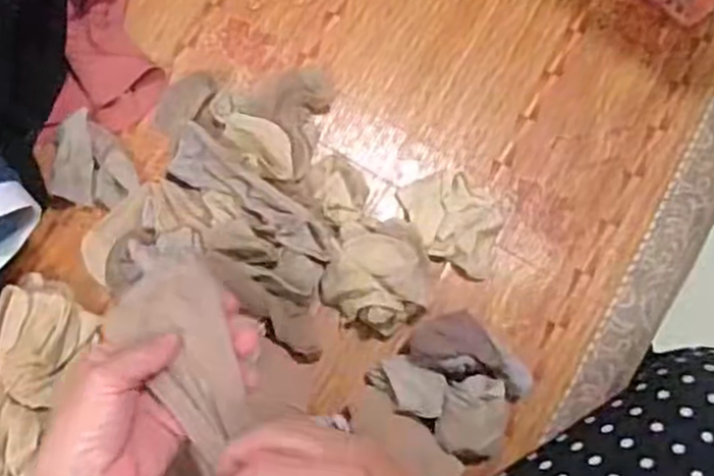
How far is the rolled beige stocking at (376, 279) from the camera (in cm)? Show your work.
Opposite edges: (385, 221), (385, 339)
True size ~ 9.4 cm
Size in pixels = 339 - 221 = 118 px
Focal length ~ 740 px
Distance = focal length * true size / size in pixels = 740 * 9.4 / 118 = 58.9 cm
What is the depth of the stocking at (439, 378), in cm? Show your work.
Opposite edges: (406, 338), (505, 434)
True size ~ 10.7 cm
Size in pixels = sqrt((505 - 406)**2 + (434 - 338)**2) = 138 px
Distance = focal length * true size / size in pixels = 740 * 10.7 / 138 = 57.4 cm
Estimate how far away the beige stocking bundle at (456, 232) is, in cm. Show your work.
Opposite edges: (423, 177), (486, 278)
True size ~ 10.0 cm
Size in pixels = sqrt((486 - 423)**2 + (278 - 177)**2) = 119 px
Distance = focal length * true size / size in pixels = 740 * 10.0 / 119 = 62.2 cm
